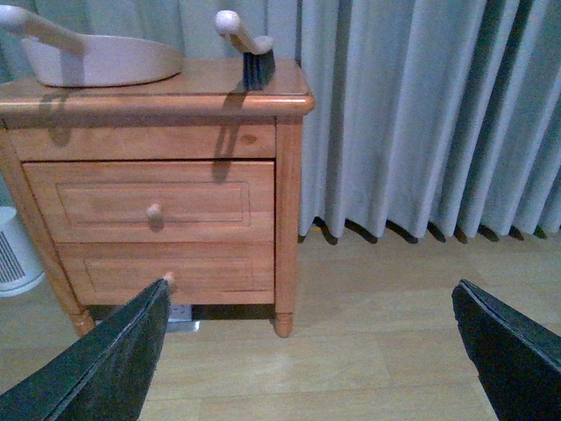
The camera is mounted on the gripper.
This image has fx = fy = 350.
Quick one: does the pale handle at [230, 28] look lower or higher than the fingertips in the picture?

higher

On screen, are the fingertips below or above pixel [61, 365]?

above

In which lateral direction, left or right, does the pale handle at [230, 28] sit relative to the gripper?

left

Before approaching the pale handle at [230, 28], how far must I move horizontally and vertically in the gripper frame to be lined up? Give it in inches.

left 2.6 and up 2.2

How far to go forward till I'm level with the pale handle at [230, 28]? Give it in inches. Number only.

14.5

